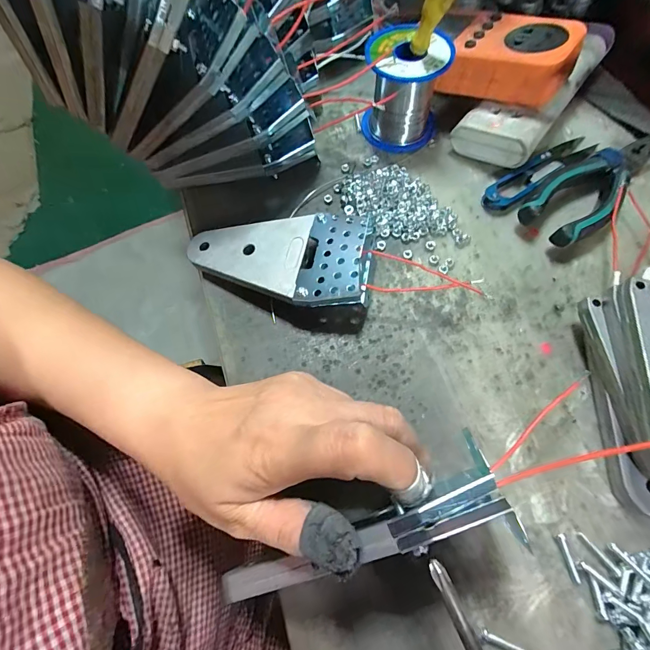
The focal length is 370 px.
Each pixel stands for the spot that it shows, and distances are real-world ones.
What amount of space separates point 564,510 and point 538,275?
15.2 centimetres

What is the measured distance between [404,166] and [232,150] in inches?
5.47

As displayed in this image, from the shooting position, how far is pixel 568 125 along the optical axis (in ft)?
1.044

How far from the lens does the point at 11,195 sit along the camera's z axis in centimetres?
126.6

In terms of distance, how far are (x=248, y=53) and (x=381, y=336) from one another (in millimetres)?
189

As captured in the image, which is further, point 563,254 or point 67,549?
point 563,254

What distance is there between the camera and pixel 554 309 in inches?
9.79

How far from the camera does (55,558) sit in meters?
0.171

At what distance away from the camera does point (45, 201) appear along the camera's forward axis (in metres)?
1.303

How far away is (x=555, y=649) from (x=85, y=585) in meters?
0.228

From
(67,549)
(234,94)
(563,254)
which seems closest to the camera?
(67,549)

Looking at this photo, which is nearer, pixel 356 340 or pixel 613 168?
pixel 356 340

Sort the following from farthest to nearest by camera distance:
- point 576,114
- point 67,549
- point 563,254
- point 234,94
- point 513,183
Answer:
point 576,114, point 513,183, point 563,254, point 234,94, point 67,549

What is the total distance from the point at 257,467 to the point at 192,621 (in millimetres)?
214

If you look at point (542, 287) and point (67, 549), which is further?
point (542, 287)

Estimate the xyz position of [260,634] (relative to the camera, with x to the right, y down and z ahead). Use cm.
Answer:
(-5.7, 27.3, 32.5)

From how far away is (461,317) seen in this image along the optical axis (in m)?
0.250

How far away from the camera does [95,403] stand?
0.207 meters

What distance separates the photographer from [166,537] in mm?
280

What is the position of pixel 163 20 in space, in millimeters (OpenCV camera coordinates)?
(-83, -156, 189)

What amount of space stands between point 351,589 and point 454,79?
36.2 centimetres

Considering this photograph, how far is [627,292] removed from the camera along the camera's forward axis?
205 millimetres

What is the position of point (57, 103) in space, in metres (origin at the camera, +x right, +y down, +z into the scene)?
(-0.179, -0.149, 0.247)
